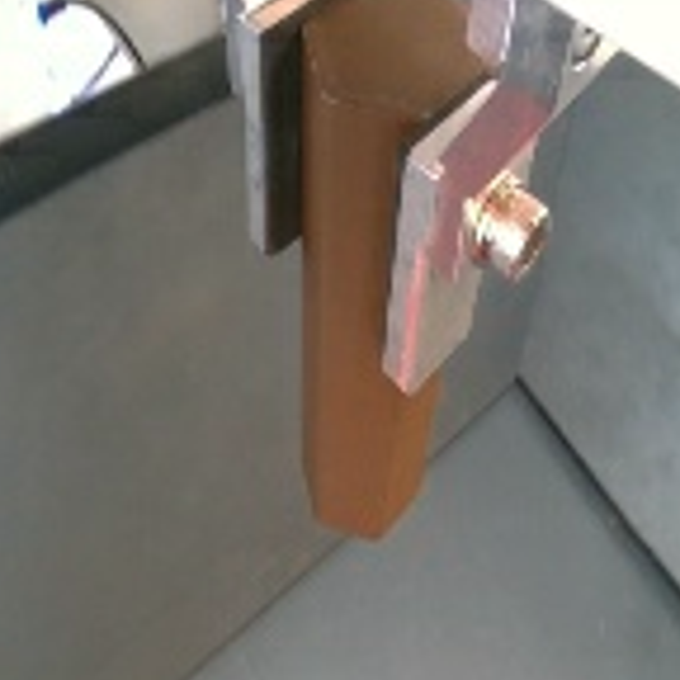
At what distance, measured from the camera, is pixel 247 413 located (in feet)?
1.33

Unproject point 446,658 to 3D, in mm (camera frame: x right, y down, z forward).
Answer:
(64, 145, 441)

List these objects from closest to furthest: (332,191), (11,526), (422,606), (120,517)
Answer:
(332,191)
(11,526)
(120,517)
(422,606)

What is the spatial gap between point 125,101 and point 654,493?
1.238 ft

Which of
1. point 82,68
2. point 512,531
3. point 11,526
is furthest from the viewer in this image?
point 82,68

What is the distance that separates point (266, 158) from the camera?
13.9cm

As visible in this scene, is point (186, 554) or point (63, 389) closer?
point (63, 389)

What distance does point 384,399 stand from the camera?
0.16 metres

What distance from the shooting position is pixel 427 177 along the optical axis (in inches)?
4.41

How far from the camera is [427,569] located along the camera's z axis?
18.31 inches

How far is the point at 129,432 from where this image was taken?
36.6cm

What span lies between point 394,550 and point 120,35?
0.38m

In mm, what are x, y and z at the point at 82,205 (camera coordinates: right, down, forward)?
(-119, -46, 342)

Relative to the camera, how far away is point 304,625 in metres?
0.43

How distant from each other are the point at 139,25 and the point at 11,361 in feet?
1.38

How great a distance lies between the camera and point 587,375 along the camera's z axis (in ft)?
1.70

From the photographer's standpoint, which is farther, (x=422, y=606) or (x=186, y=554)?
(x=422, y=606)

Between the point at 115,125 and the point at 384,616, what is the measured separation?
0.26 metres

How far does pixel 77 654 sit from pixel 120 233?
0.525 ft

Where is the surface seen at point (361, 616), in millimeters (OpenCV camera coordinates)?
(13, 126, 443)

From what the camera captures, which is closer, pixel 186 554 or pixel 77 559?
pixel 77 559

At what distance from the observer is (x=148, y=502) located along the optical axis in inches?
14.83

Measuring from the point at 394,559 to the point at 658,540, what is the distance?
17.9 cm
